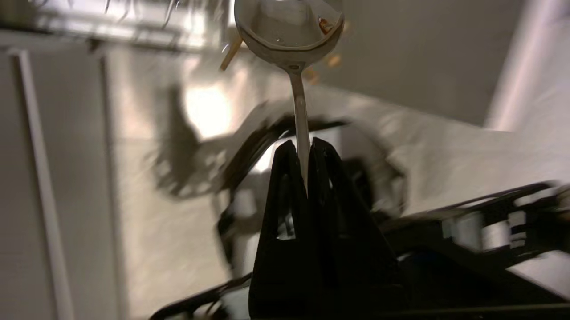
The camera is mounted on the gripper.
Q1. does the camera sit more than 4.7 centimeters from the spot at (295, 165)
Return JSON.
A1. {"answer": true}

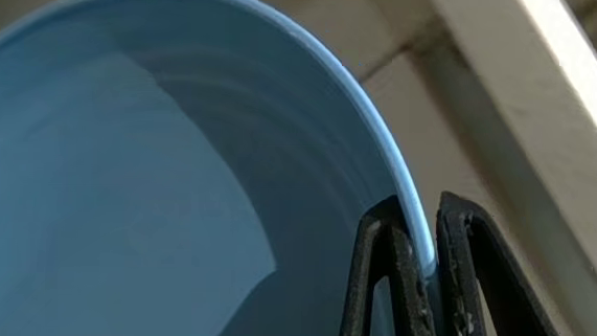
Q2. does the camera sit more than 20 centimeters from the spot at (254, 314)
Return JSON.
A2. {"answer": false}

